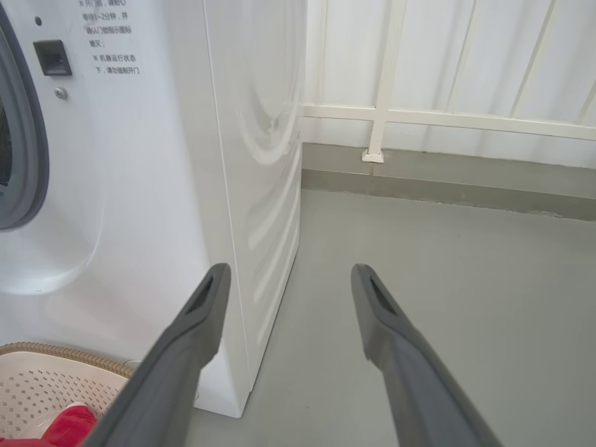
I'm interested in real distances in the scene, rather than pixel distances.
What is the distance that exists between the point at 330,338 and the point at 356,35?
81.5 cm

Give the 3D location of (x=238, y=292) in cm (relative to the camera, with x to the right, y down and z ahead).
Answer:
(-6.3, 7.2, 31.5)

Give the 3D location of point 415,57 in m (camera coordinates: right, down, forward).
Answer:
(0.340, -0.485, 0.900)

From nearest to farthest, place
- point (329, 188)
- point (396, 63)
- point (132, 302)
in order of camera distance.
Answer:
point (132, 302)
point (396, 63)
point (329, 188)

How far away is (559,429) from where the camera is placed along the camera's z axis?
43.0 centimetres

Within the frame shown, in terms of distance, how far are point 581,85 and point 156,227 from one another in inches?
46.94

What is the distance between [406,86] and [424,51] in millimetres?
103

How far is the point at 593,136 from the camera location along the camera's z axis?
892 mm

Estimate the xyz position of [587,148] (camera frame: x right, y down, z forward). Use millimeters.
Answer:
(951, -248, 1020)

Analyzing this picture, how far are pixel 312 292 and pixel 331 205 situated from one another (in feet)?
1.154

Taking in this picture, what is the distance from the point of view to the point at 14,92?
20.0 cm

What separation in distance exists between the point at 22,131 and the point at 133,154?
11.2 centimetres

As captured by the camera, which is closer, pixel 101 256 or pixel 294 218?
pixel 101 256

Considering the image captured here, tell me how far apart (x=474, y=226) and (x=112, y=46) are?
35.76 inches

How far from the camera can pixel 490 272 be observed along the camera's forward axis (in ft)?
2.296

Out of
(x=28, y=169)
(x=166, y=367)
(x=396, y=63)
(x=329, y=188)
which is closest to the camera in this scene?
(x=166, y=367)

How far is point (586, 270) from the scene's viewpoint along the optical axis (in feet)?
2.328

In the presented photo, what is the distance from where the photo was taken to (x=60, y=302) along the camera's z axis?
0.315 meters

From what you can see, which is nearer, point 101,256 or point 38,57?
point 38,57

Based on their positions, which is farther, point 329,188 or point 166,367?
point 329,188

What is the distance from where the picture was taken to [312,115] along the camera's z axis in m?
0.941

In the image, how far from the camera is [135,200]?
8.36 inches

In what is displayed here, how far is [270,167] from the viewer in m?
0.380
